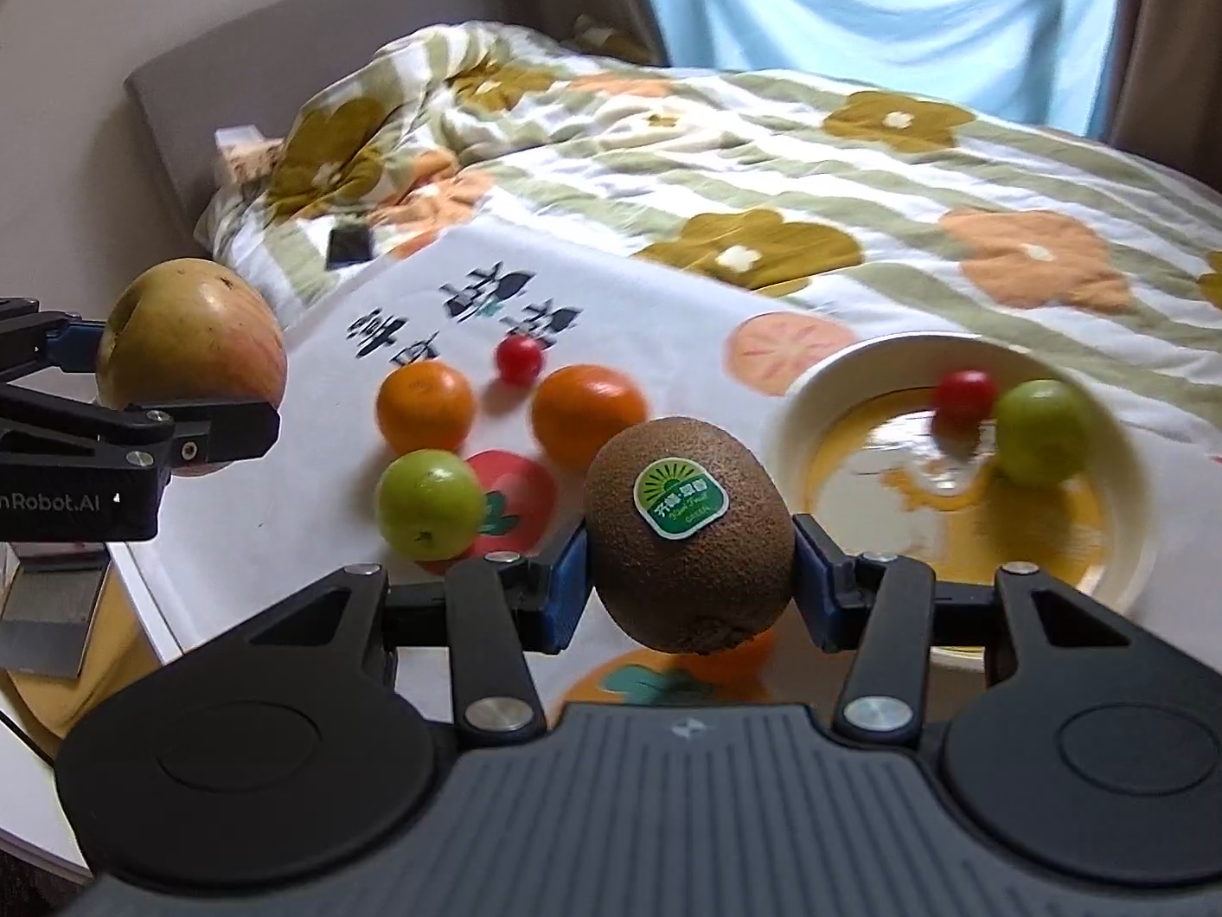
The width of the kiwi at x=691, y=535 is 0.040 m.
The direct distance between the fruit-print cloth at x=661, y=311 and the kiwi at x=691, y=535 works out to 0.323 m.
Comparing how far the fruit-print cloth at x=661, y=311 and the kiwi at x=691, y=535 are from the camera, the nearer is the kiwi.
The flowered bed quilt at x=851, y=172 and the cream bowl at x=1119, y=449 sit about 0.775 m from each other.
